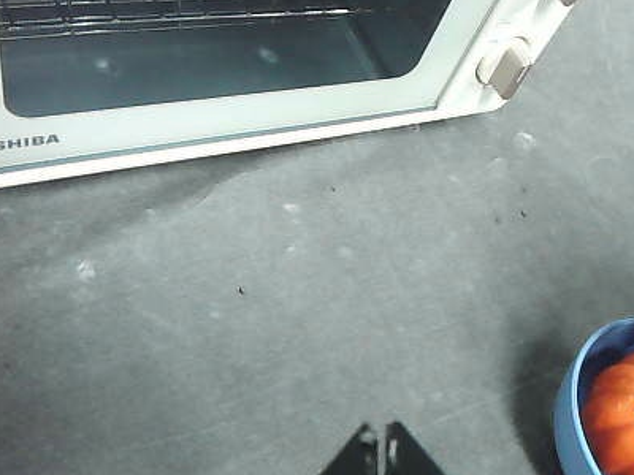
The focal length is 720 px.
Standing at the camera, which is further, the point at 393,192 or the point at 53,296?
the point at 393,192

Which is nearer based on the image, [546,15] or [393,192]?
[546,15]

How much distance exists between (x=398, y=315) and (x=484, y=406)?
0.072 metres

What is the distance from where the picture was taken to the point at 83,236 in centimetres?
39.1

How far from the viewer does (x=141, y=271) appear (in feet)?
1.275

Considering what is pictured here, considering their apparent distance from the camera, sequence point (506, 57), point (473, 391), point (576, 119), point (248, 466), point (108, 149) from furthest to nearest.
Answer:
1. point (576, 119)
2. point (506, 57)
3. point (473, 391)
4. point (108, 149)
5. point (248, 466)

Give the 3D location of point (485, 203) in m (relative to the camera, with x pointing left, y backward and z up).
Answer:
(-0.117, -0.492, 0.024)

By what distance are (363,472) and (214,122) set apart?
1.040 feet

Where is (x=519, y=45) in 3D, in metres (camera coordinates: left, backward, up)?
(-0.124, -0.441, 0.119)

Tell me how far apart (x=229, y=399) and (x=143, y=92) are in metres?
0.155

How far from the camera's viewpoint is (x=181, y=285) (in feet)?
1.282

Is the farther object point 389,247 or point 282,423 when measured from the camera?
point 389,247

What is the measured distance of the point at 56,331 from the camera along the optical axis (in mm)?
358

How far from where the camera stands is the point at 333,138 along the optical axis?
1.586 ft

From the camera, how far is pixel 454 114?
1.606 feet

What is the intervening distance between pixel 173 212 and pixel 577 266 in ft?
0.893

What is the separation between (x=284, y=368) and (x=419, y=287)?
10.5 centimetres

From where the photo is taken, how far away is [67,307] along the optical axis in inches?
14.43

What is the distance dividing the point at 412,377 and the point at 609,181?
0.257 m

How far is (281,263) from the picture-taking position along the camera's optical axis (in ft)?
1.368

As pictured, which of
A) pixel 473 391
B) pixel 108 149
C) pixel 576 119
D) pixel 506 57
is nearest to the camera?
pixel 108 149

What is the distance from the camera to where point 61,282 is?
0.373 m

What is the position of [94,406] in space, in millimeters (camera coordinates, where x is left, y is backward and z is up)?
(103, -344, -79)
